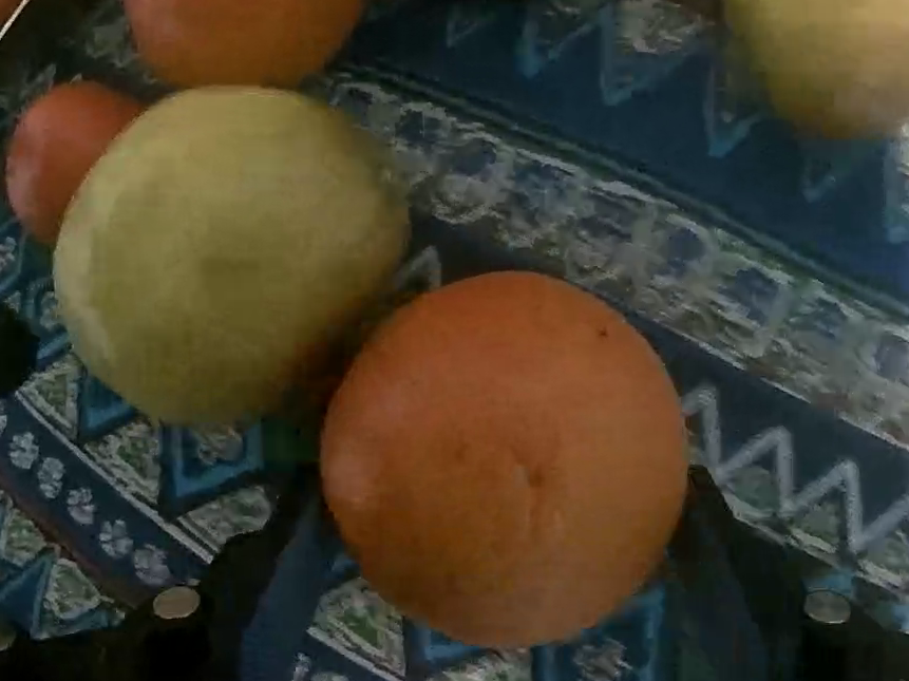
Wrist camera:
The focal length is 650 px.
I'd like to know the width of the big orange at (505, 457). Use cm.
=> Just about 5.8 centimetres.
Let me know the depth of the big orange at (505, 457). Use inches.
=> Its depth is about 3.5 inches.
